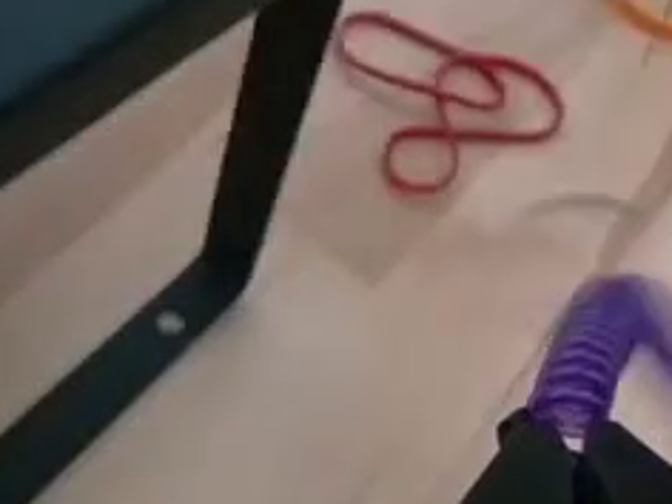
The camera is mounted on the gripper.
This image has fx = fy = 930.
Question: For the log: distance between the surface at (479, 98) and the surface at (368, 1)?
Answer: 5 centimeters

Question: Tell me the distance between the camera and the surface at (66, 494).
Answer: 21 centimeters

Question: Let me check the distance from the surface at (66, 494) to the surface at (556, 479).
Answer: 16 centimeters

